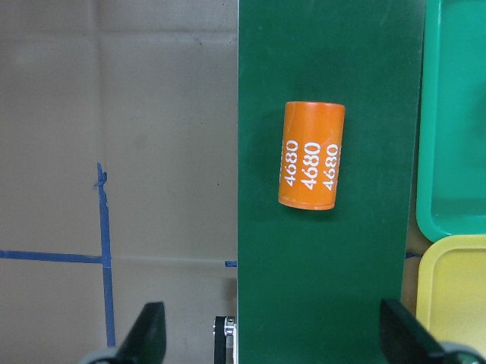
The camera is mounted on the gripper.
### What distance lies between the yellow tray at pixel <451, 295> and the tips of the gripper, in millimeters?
It's 314 millimeters.

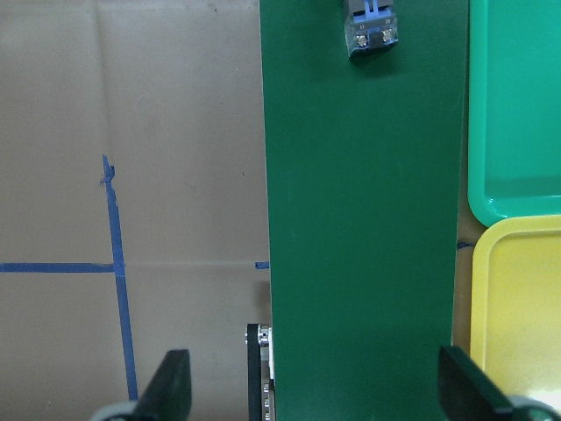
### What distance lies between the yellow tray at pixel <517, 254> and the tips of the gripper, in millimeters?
It's 311 millimeters.

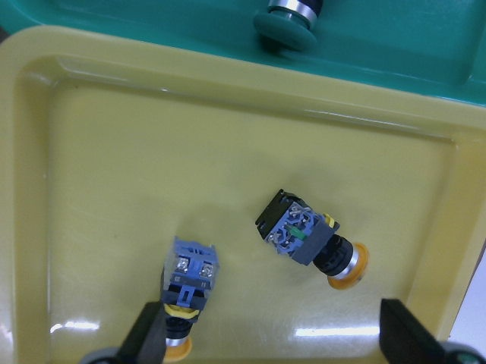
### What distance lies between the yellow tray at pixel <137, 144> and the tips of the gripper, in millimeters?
It's 129 millimeters.

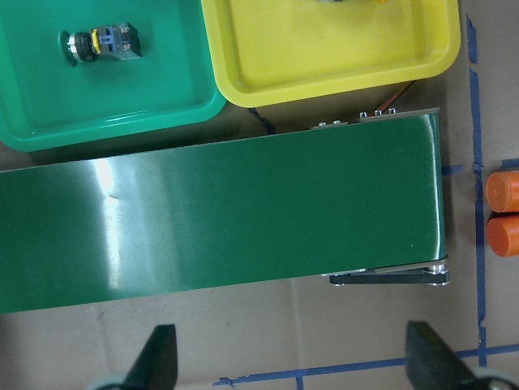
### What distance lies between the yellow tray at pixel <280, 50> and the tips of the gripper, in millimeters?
It's 339 millimeters.

